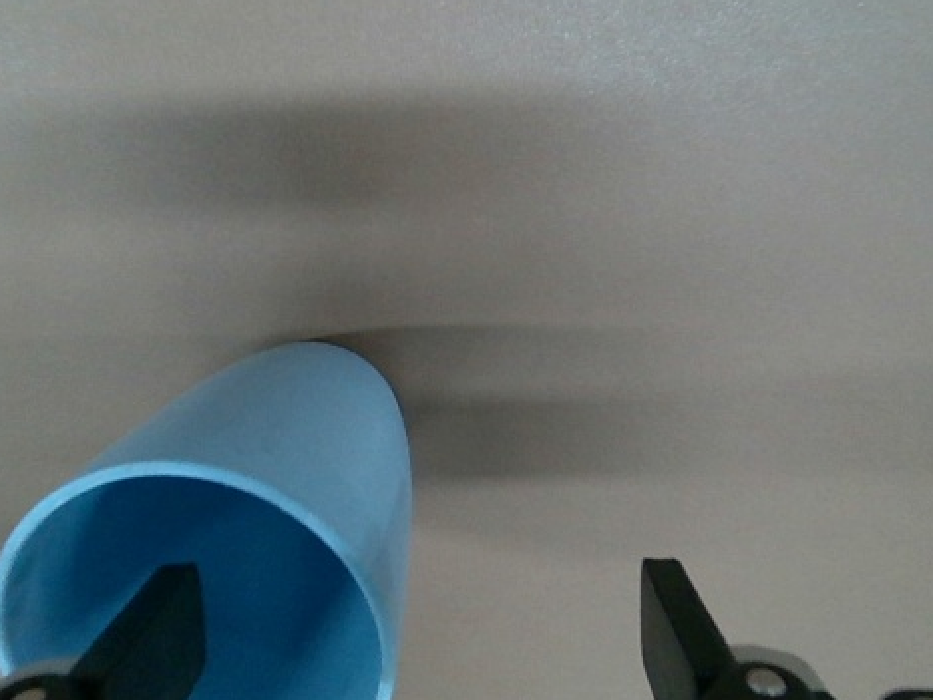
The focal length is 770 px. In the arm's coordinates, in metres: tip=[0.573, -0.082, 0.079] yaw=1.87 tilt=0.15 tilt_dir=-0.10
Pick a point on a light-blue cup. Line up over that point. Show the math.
Light-blue cup: pixel (265, 478)
Going straight down, the gripper lands at: (421, 577)
Offset right in the picture ≈ -0.024 m
Offset up in the picture ≈ 0.035 m
Picture right, in the arm's axes = (cos(yaw), sin(yaw)) = (cos(1.87), sin(1.87)) = (-0.295, 0.956)
Picture up, in the arm's axes = (-sin(yaw), cos(yaw)) = (-0.956, -0.295)
Move = offset right × picture right + offset up × picture up = -0.024 × (-0.295, 0.956) + 0.035 × (-0.956, -0.295) = (-0.026, -0.033) m
New position = tip + move = (0.573, -0.082) + (-0.026, -0.033) = (0.547, -0.115) m
Distance to move = √((-0.026)² + (-0.033)²) = 0.042 m
Lined up before the move (within 0.02 m)? 0.042 ≥ 0.02, so no
